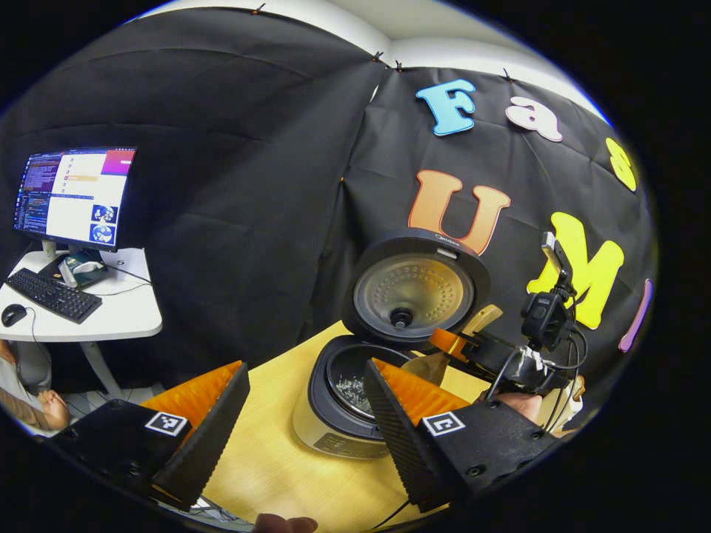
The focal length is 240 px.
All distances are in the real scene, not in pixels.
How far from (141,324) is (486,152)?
41.06 inches

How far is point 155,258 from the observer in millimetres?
552

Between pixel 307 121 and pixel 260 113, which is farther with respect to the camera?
pixel 307 121

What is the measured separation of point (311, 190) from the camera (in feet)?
2.476

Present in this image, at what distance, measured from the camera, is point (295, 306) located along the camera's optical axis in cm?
87.0

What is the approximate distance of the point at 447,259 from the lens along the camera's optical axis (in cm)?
28.4

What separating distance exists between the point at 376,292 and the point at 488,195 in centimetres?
53.9

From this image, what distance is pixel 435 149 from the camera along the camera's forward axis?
0.691 meters

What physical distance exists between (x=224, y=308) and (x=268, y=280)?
0.212 m

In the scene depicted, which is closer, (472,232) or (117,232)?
(117,232)

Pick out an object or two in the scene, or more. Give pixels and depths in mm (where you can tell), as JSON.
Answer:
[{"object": "rice cooker", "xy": [350, 403], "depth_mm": 244}, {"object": "light wooden table", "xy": [277, 459]}, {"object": "keyboard", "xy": [52, 295]}, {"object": "wooden spoon", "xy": [482, 320]}, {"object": "monitor", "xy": [75, 196]}, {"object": "mouse", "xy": [13, 314]}]

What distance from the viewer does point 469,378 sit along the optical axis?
1.940ft

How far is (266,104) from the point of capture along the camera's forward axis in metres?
0.531

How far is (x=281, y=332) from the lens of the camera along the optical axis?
89.7cm

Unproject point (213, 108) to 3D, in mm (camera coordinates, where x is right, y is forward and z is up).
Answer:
(-380, 440, 540)

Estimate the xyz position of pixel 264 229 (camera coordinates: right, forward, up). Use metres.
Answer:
(-0.295, 0.719, 0.139)

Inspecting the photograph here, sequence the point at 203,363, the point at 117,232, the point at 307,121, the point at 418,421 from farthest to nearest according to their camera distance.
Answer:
the point at 203,363 → the point at 307,121 → the point at 117,232 → the point at 418,421

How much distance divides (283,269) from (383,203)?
0.433 meters
